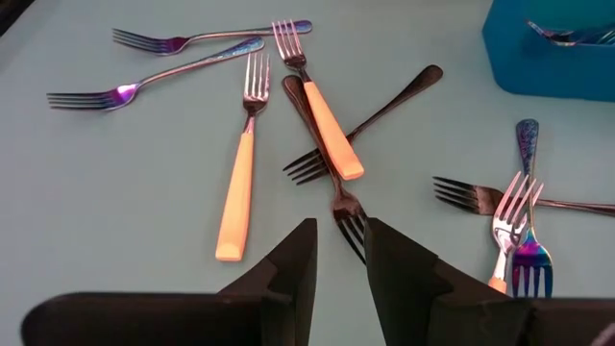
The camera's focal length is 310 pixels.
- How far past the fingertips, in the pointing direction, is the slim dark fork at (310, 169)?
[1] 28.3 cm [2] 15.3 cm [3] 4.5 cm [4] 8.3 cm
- [2]
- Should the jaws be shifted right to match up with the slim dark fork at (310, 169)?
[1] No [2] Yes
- [1]
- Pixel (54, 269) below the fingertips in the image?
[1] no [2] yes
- [2]
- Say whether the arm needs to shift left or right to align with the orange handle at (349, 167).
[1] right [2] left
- [1]
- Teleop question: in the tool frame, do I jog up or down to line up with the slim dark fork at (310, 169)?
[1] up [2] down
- [2]
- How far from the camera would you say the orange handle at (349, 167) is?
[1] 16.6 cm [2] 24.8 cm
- [2]
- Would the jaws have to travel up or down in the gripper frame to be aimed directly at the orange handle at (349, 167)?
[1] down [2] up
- [1]
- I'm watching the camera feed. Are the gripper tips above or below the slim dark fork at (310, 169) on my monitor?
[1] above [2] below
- [2]
